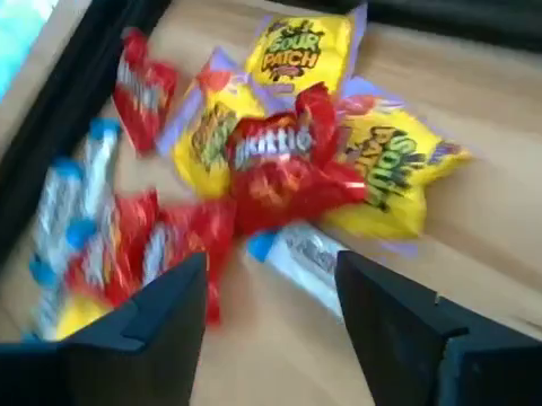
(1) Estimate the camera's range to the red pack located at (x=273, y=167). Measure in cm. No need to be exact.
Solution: 20 centimeters.
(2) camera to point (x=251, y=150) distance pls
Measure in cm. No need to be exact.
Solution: 21 centimeters.
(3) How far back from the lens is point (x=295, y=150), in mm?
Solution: 198 millimeters.
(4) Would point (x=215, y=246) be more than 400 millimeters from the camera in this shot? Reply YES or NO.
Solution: NO.
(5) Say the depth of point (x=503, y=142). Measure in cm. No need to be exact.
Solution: 18 centimeters.
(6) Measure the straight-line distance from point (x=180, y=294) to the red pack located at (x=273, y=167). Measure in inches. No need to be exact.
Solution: 5 inches.
